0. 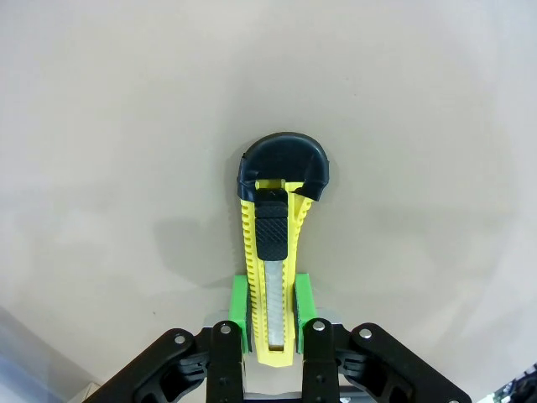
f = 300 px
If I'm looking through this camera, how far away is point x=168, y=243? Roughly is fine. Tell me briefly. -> Somewhere near 6 inches.
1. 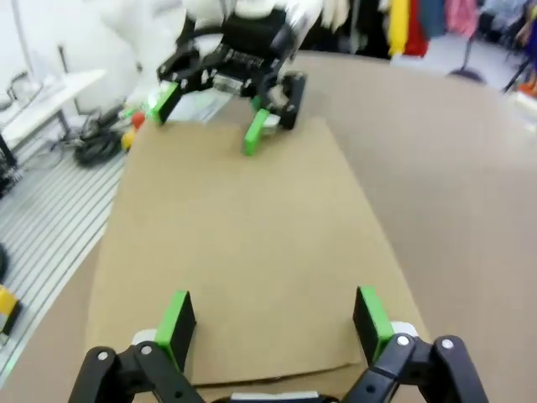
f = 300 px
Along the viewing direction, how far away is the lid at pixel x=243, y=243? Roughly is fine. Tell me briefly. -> Roughly 8 inches from the viewpoint.
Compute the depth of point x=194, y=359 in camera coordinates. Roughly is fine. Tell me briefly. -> About 6 inches from the camera.
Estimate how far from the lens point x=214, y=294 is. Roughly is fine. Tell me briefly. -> 7 inches.
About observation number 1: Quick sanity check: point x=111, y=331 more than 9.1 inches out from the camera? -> No.
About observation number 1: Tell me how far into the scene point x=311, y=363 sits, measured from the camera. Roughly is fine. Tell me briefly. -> About 6 inches from the camera.
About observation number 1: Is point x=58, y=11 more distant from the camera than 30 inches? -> Yes.
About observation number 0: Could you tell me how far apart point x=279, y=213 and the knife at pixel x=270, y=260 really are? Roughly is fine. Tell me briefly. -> roughly 1 inch
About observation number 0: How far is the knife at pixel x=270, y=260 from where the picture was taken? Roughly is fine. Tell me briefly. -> Maybe 5 inches.
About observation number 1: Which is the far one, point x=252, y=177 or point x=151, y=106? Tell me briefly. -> point x=151, y=106
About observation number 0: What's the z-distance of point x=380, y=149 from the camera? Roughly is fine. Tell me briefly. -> It's about 5 inches away.
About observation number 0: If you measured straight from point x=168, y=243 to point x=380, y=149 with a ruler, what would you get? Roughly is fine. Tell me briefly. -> Approximately 4 inches.
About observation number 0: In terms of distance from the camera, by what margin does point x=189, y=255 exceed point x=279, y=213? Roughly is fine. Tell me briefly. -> 1 inch behind.
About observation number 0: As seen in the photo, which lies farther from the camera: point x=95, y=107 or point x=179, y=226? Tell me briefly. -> Farther: point x=179, y=226
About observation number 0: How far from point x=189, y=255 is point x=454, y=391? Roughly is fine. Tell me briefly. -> The distance is about 5 inches.
